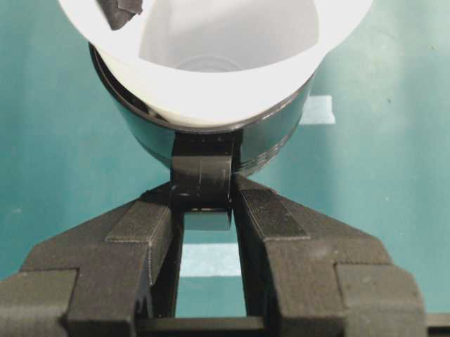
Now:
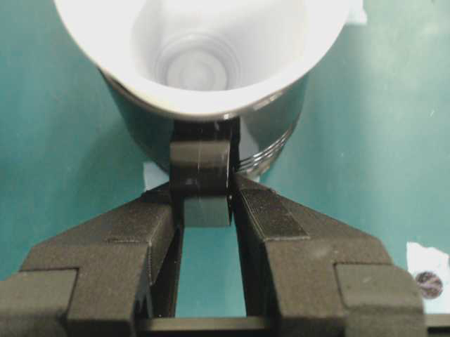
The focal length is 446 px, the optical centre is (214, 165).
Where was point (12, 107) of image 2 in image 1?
[50, 200]
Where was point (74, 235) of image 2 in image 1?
on the gripper
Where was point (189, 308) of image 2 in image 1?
out of view
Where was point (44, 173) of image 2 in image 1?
hidden
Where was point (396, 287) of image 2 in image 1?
on the gripper
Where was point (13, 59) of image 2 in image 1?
[49, 160]
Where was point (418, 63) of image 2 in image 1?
[376, 157]
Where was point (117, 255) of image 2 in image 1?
on the gripper
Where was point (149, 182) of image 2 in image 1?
hidden
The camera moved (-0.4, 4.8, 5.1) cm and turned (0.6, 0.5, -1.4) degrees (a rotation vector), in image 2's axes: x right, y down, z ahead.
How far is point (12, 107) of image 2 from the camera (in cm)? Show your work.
Match in image 1: (50, 200)
Lens distortion: small
With the camera's turn undone = (50, 200) rotated by (-0.6, -0.5, 1.4) degrees = (45, 201)
Shift in y = 201 - 107 = 94 px
Pixels from centre = 201 - 165 = 36 px
Depth = (focal length · move down - pixels from centre · move ahead) / shift = (446 · 4.8 - 36 · 5.1) / 94 = (2140.8 - 183.6) / 94 = 1957.2 / 94 = 20.8 cm
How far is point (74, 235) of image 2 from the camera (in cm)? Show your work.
Match in image 1: it moves with the camera, so can't triangulate
Estimated depth ≈ 9.1 cm
